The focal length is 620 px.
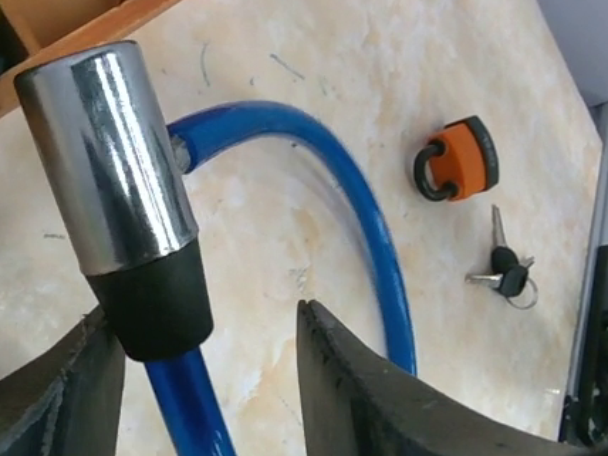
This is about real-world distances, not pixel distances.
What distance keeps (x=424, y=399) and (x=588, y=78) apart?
72.0cm

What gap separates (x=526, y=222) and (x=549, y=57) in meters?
0.200

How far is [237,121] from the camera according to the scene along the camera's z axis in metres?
0.180

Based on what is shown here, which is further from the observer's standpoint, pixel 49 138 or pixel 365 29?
pixel 365 29

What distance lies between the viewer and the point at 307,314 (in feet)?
0.459

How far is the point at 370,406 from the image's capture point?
0.089 meters

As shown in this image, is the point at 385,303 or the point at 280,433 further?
the point at 385,303

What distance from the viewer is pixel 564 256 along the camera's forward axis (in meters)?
0.533

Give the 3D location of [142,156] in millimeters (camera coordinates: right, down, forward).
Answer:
(-29, -13, 107)

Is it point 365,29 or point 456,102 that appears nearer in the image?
point 365,29

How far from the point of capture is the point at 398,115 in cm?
36.9

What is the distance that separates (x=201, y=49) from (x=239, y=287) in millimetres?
100

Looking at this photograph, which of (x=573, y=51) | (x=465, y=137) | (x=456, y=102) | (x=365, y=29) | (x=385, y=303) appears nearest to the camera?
(x=385, y=303)

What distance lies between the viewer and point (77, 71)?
0.100 m

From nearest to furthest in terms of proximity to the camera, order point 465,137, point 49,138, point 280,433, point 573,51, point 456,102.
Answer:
point 49,138
point 280,433
point 465,137
point 456,102
point 573,51

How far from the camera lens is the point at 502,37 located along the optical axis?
52.2 centimetres

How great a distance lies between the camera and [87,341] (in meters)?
0.109

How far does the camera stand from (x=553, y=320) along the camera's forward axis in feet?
1.606

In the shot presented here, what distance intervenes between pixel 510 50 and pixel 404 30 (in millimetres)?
175

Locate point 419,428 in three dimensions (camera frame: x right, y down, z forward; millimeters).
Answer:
(14, 26, 81)

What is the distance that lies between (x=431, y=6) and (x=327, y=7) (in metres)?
0.126

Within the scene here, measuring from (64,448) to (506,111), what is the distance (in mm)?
472

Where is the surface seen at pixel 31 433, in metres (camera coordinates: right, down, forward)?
(-0.033, 0.025, 0.071)
